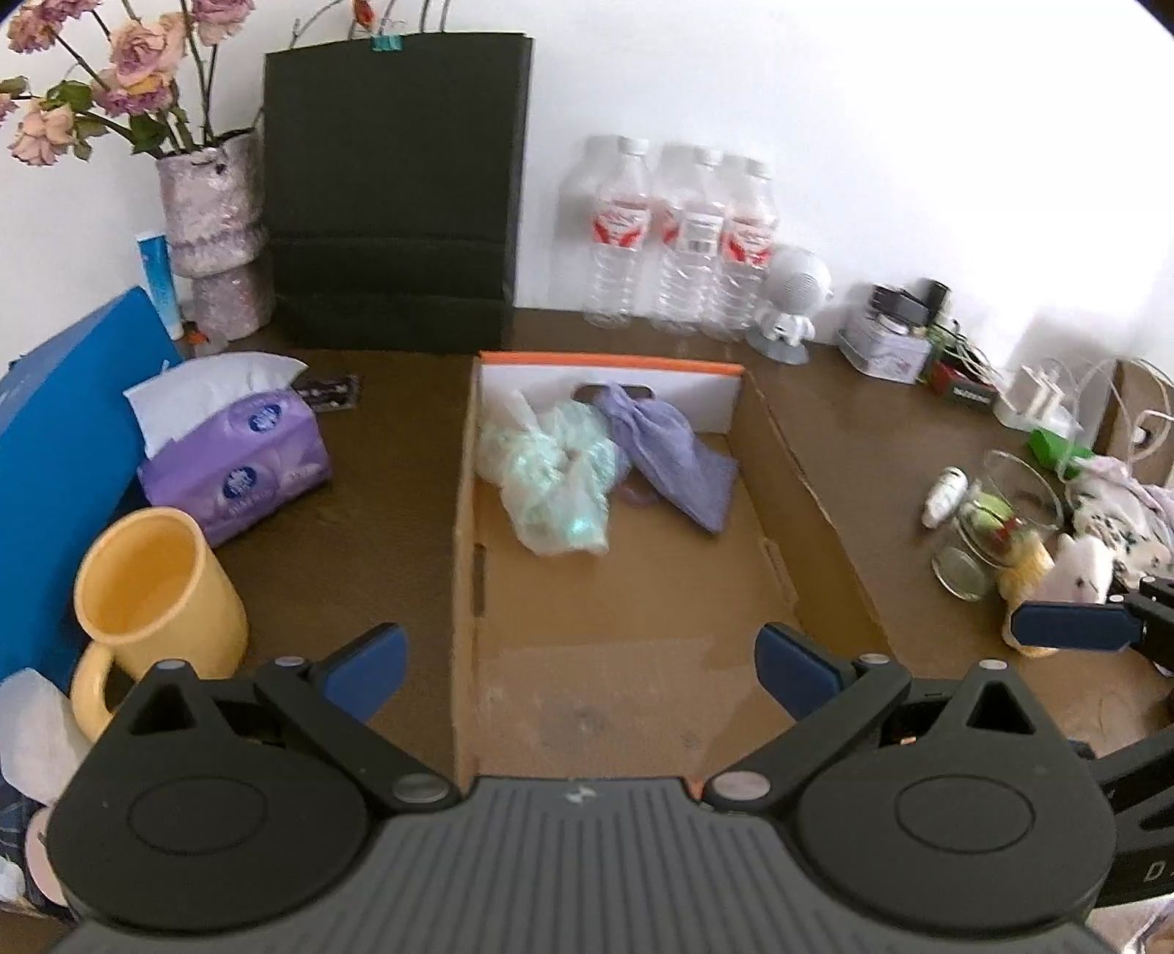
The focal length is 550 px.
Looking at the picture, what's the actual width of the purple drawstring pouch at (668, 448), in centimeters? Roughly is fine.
Best guess: 5 centimeters.

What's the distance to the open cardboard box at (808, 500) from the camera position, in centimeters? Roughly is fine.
34 centimeters.

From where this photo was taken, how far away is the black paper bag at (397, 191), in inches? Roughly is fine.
It's 16 inches away.

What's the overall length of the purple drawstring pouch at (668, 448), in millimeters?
130 millimeters, roughly.

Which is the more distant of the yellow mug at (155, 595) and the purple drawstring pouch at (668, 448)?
The purple drawstring pouch sits farther back.

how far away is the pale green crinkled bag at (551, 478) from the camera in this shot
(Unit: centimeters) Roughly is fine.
Around 35 centimeters.

